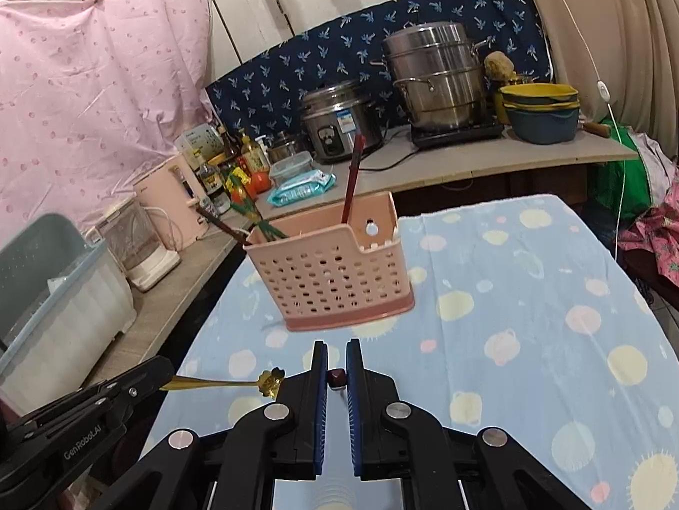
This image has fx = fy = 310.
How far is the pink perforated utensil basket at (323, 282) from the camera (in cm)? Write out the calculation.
Physical size ≈ 18.0 cm
Edges: (264, 283), (402, 249)
Apparent size = √((402 − 264)² + (283 − 249)²) = 142 px
Distance = focal length × physical size / apparent size = 310 × 18.0 / 142 = 39.3 cm
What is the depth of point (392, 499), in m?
0.218
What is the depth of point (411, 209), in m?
0.831
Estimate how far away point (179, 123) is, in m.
1.076
